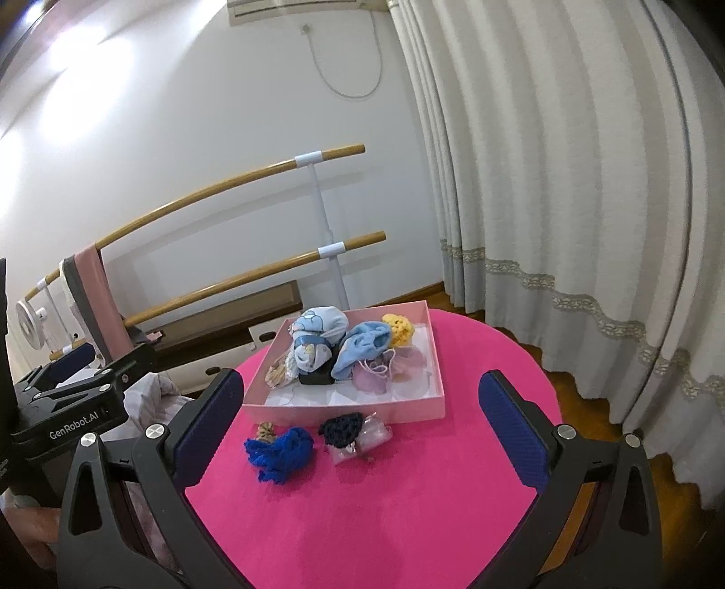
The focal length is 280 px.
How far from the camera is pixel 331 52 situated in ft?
4.157

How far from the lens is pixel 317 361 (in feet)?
1.363

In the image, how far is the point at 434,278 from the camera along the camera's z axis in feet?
6.864

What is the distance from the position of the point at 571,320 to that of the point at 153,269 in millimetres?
2286

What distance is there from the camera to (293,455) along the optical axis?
0.954 ft

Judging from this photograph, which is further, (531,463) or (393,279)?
(393,279)

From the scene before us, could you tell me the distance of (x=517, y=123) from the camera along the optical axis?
81.8cm

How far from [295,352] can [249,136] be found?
4.843 ft

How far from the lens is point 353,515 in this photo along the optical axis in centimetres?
23.5

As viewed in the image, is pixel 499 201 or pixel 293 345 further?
pixel 499 201

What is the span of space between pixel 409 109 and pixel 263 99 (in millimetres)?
941

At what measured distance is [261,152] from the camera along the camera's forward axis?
141.7 cm

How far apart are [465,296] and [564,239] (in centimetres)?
85.5

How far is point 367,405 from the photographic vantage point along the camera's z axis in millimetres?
332

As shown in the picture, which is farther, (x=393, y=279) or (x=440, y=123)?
(x=393, y=279)

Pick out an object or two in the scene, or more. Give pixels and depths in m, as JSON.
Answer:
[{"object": "pale pink shallow cardboard box", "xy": [345, 410], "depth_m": 0.341}]

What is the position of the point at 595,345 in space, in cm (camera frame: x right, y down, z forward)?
(94.1, 20.7, 79.7)

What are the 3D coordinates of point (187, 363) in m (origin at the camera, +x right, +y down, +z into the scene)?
(-0.993, 0.410, 1.380)
